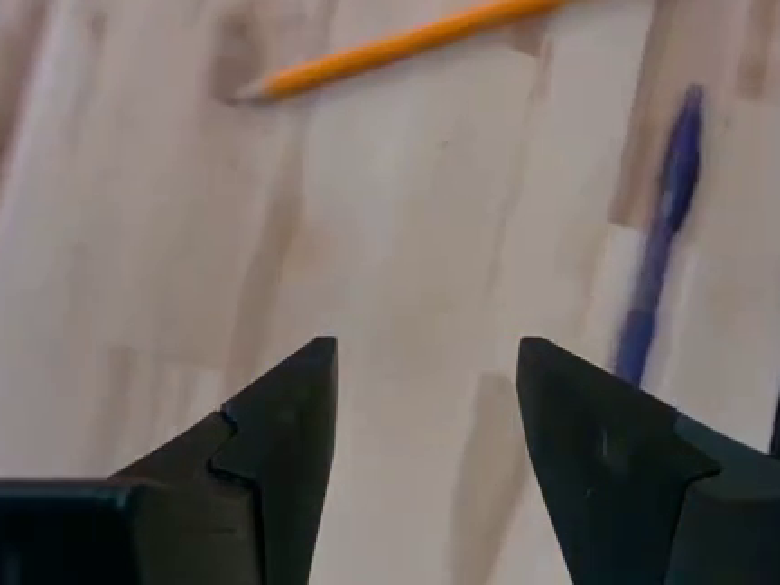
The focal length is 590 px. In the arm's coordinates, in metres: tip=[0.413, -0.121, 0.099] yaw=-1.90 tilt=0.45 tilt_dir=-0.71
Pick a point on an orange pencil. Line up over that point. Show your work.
Orange pencil: pixel (427, 35)
Going straight down, the gripper lands at: (360, 336)
Offset right in the picture ≈ 0.024 m
Offset up in the picture ≈ 0.114 m
Picture right, in the arm's axes = (cos(yaw), sin(yaw)) = (cos(-1.90), sin(-1.90)) = (-0.323, -0.946)
Picture up, in the arm's axes = (-sin(yaw), cos(yaw)) = (0.946, -0.323)
Move = offset right × picture right + offset up × picture up = 0.024 × (-0.323, -0.946) + 0.114 × (0.946, -0.323) = (0.100, -0.060) m
Target = tip + move = (0.413, -0.121) + (0.100, -0.060) = (0.513, -0.181) m
Length of the move = √(0.100² + (-0.060)²) = 0.117 m
Lined up before moving (within 0.02 m)? 0.117 ≥ 0.02, so no
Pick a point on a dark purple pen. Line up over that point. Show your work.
Dark purple pen: pixel (683, 152)
Going straight down, the gripper lands at: (360, 336)
Offset right in the picture ≈ 0.135 m
Offset up in the picture ≈ 0.075 m
Picture right, in the arm's axes = (cos(yaw), sin(yaw)) = (cos(-1.90), sin(-1.90)) = (-0.323, -0.946)
Picture up, in the arm's axes = (-sin(yaw), cos(yaw)) = (0.946, -0.323)
Move = offset right × picture right + offset up × picture up = 0.135 × (-0.323, -0.946) + 0.075 × (0.946, -0.323) = (0.027, -0.152) m
Target = tip + move = (0.413, -0.121) + (0.027, -0.152) = (0.440, -0.273) m
Length of the move = √(0.027² + (-0.152)²) = 0.154 m
Lined up before moving (within 0.02 m)? 0.154 ≥ 0.02, so no
